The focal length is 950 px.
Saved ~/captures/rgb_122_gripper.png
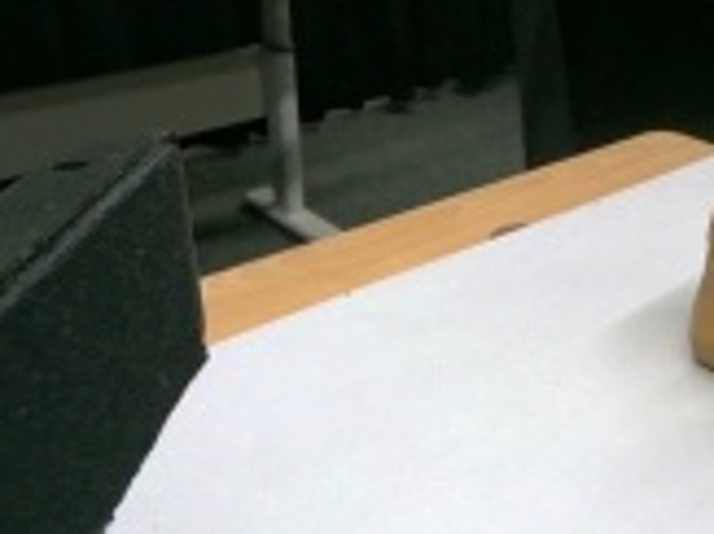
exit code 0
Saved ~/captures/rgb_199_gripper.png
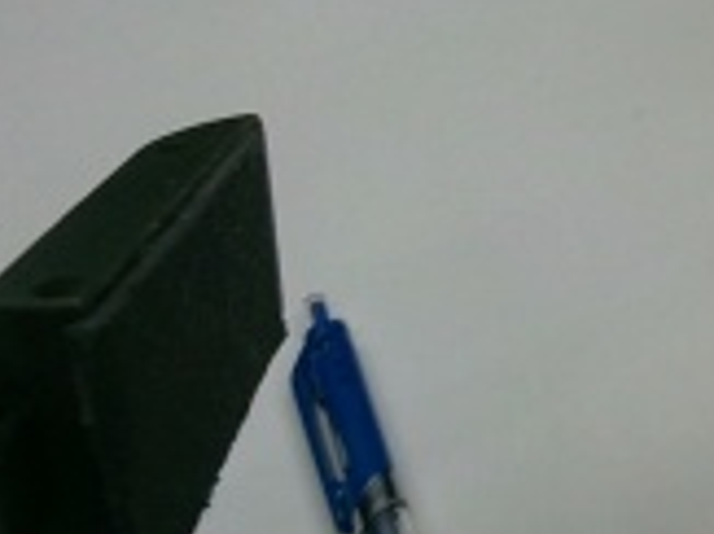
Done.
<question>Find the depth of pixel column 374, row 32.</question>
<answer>Looks like 1.1 ft.</answer>
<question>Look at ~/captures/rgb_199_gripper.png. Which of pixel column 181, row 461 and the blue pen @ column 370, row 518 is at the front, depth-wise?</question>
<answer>Pixel column 181, row 461 is closest.</answer>
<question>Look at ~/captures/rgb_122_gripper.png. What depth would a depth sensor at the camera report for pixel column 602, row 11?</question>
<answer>Roughly 5.0 ft.</answer>
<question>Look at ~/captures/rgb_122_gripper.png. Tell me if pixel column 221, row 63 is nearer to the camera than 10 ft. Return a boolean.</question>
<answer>true</answer>
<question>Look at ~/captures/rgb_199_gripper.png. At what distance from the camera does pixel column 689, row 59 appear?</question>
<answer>Approximately 1.0 ft.</answer>
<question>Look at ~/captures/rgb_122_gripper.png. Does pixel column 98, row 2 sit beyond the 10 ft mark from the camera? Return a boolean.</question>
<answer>false</answer>
